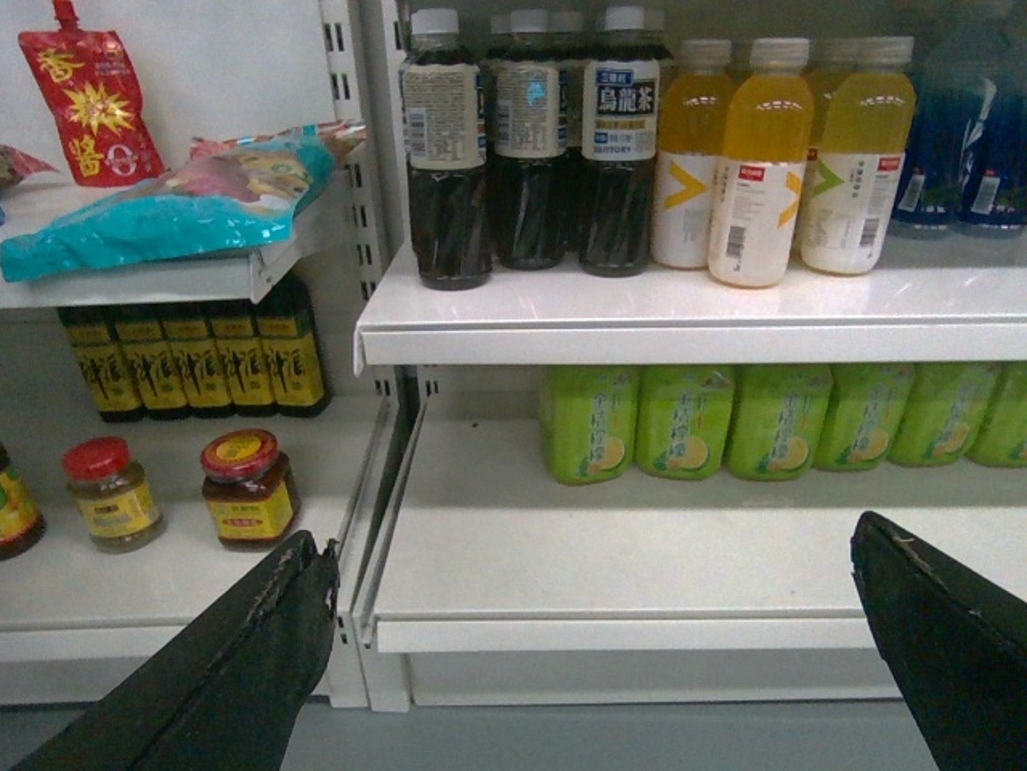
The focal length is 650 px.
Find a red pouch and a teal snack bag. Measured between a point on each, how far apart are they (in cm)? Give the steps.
Red pouch: pixel (89, 105), depth ≈ 68.1 cm
Teal snack bag: pixel (162, 211), depth ≈ 44.6 cm
Difference across the image ≈ 27.6 cm
Depth difference = 68.1 − 44.6 = 23.5 cm
Total distance = √(difference across the image² + depth difference²) = √(27.6² + 23.5²) = 36.2 cm
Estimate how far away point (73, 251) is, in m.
0.44
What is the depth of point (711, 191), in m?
0.55
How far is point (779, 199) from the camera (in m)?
0.51
